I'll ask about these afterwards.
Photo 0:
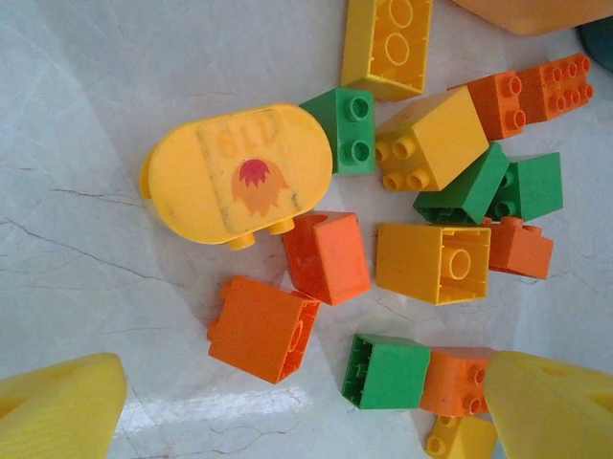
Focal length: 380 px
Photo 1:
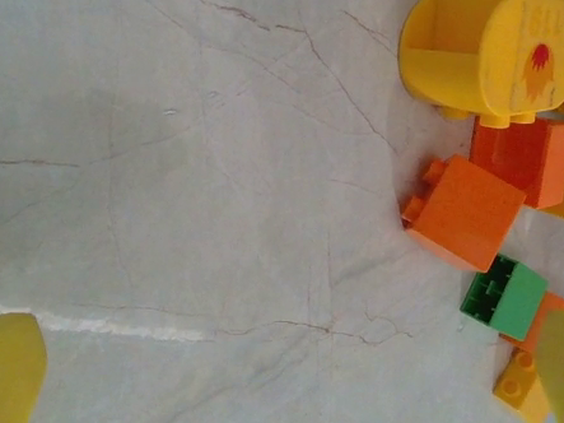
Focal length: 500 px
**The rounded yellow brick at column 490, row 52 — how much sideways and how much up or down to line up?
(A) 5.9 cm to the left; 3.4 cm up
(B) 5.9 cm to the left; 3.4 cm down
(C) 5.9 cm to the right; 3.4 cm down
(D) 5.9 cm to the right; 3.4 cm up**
D

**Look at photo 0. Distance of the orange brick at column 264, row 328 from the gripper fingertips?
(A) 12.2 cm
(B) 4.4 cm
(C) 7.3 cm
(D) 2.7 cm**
B

